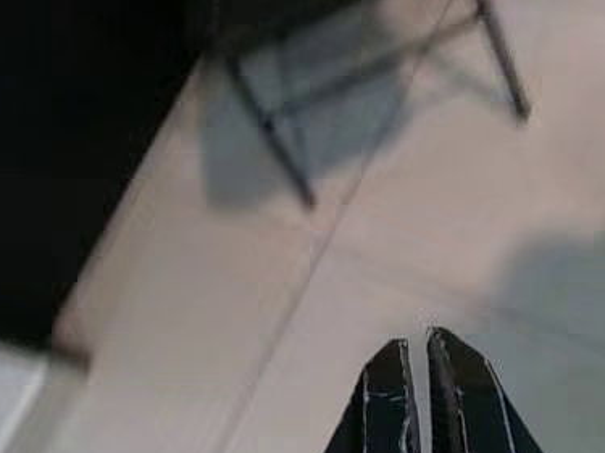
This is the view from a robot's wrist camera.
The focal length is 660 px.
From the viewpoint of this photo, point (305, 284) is 103 centimeters away.
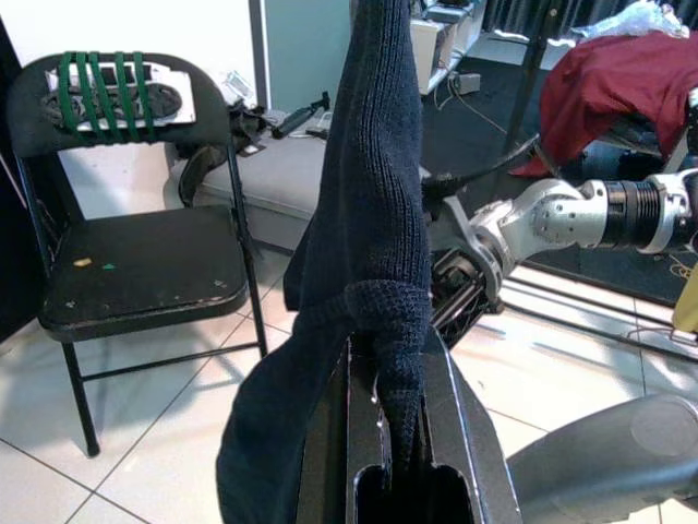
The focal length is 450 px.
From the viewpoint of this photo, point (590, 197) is 33 centimeters away.
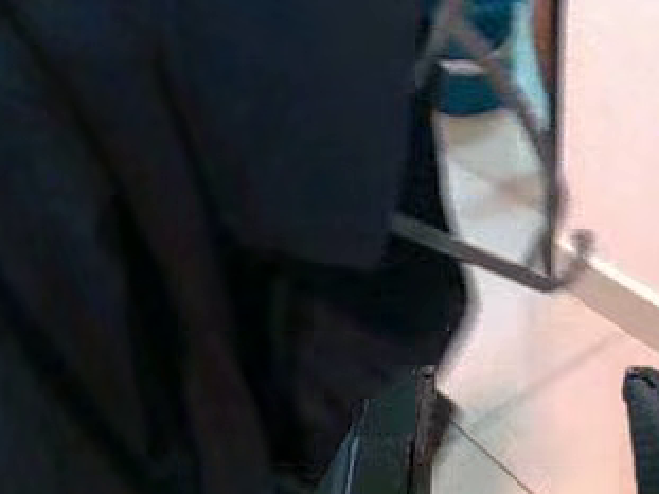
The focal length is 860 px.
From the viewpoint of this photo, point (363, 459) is 8 centimeters away.
